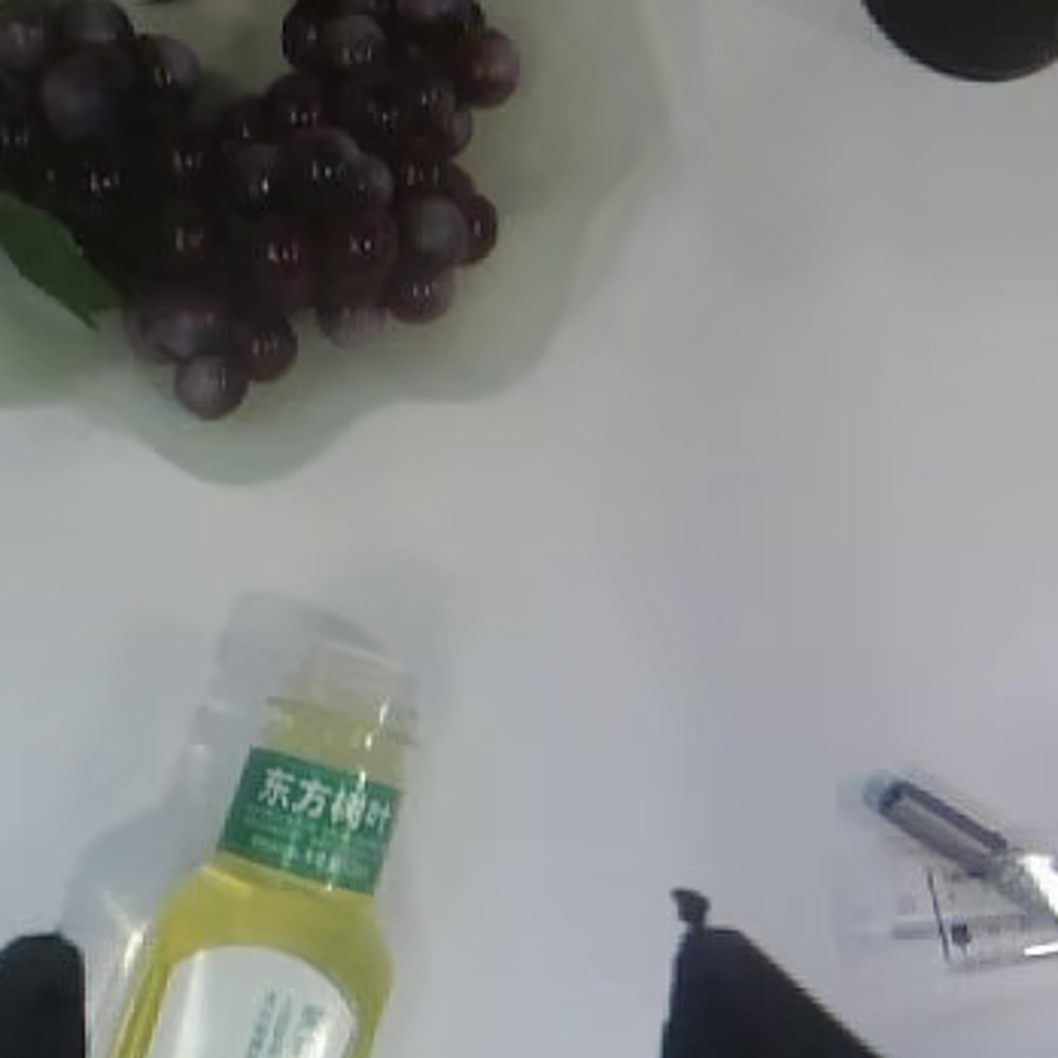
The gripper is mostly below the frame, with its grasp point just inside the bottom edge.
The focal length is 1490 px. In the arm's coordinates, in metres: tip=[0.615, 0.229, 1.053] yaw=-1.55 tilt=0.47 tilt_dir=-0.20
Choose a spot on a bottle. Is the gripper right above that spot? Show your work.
Bottle: at (259, 992)
Going straight down, the gripper lands at: (254, 868)
Gap right in the image ≈ 0.001 m
Gap up in the image ≈ -0.027 m
Image right, in the arm's axes = (cos(yaw), sin(yaw)) = (cos(-1.55), sin(-1.55)) = (0.021, -1.000)
Image up, in the arm's axes = (-sin(yaw), cos(yaw)) = (1.000, 0.021)
Move = gap right × image right + gap up × image up = 0.001 × (0.021, -1.000) + (-0.027) × (1.000, 0.021) = (-0.027, -0.002) m
Goal = tip + move = (0.615, 0.229) + (-0.027, -0.002) = (0.588, 0.227) m
Length of the move = √((-0.027)² + (-0.002)²) = 0.027 m
Lined up (within 0.02 m)? 0.027 ≥ 0.02, so no
